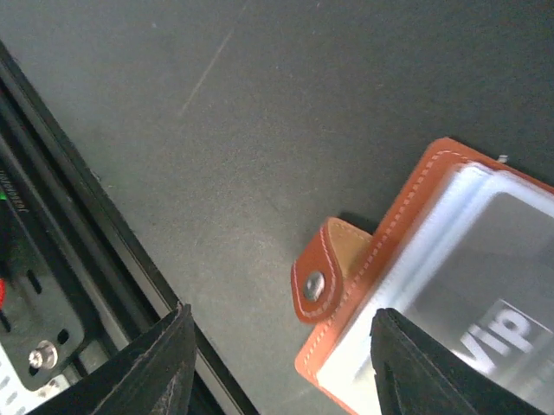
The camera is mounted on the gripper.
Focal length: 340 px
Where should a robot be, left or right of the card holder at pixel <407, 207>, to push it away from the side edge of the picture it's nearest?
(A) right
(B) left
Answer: A
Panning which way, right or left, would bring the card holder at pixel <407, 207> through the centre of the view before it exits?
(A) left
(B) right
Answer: B
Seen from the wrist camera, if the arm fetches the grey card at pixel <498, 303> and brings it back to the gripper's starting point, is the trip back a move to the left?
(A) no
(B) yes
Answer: B
